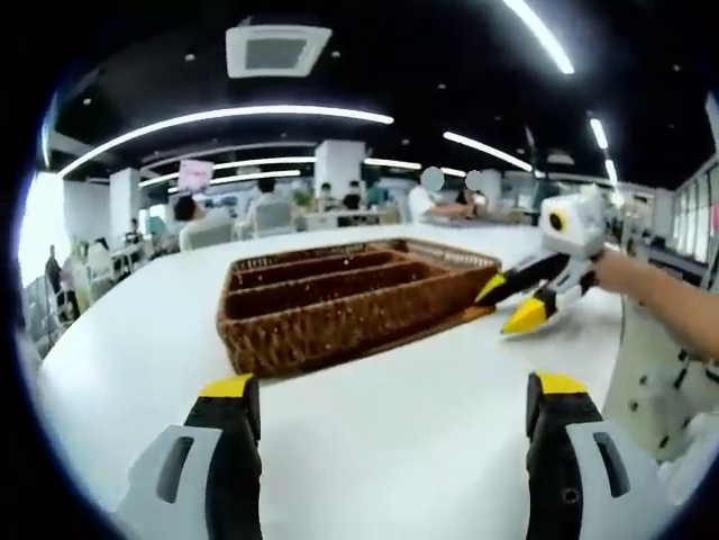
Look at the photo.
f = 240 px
what depth is the spot at (515, 259) at
Report lengths in inches. A rough figure will do. Say it as you would aloud. Answer: twenty-one inches
Please tell me the depth of the spot at (581, 296) as seen from the camera. Report lengths in inches. A rough figure will do. Say it as you would aloud. Answer: seven inches
Give me the range from the camera to the spot at (243, 413). Report lengths in inches. A rough figure will do. Say it as you would aloud. Answer: three inches
Is the spot at (525, 155) more remote from the camera than the spot at (280, 394)? Write 1 for yes and 0 for no. Answer: 1
Between the spot at (290, 218) and the spot at (470, 114), which is nearer the lens? Answer: the spot at (290, 218)
Between the spot at (280, 394) and the spot at (515, 259), what's the distance? Report lengths in inches. A rough figure will do. Say it as you would aloud. Answer: twenty-three inches
Distance of the spot at (525, 155) relative to the spot at (290, 218)? Report lengths in inches. A rough figure will do. Say it as you would aloud. Answer: one hundred eighty-two inches
